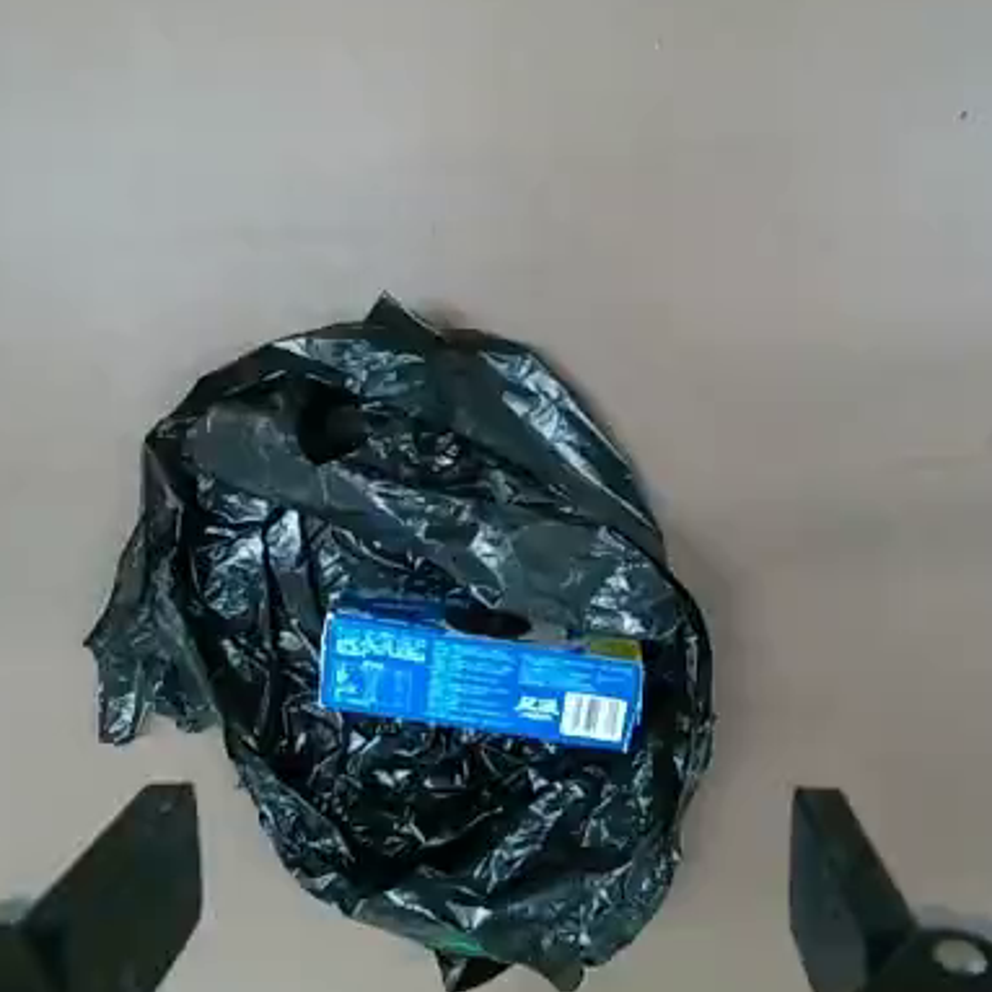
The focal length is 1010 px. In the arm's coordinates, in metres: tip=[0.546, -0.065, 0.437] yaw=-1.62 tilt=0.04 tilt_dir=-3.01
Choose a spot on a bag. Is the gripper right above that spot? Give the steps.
Bag: pixel (420, 542)
Spot straight below the gripper: (544, 457)
Error right in the picture ≈ -0.063 m
Error up in the picture ≈ -0.041 m
Picture right, in the arm's axes = (cos(yaw), sin(yaw)) = (cos(-1.62), sin(-1.62)) = (-0.049, -0.999)
Picture up, in the arm's axes = (-sin(yaw), cos(yaw)) = (0.999, -0.049)
Move = error right · picture right + error up · picture up = -0.063 · (-0.049, -0.999) + (-0.041) · (0.999, -0.049) = (-0.038, 0.065) m
Goal = tip + move = (0.546, -0.065) + (-0.038, 0.065) = (0.508, 0.000) m
Distance to move = √((-0.038)² + 0.065²) = 0.075 m
Lined up (within 0.02 m)? 0.075 ≥ 0.02, so no
